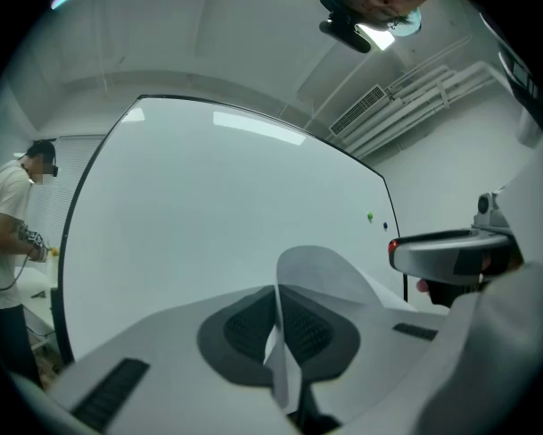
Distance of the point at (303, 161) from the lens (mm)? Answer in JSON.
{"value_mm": 377}
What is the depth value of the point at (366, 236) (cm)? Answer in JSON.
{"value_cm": 40}
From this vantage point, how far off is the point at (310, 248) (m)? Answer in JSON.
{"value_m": 0.29}
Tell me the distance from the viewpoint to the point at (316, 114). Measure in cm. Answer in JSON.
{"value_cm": 162}
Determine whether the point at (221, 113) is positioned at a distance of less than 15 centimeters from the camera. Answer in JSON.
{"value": false}
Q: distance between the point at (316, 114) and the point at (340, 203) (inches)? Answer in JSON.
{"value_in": 76}
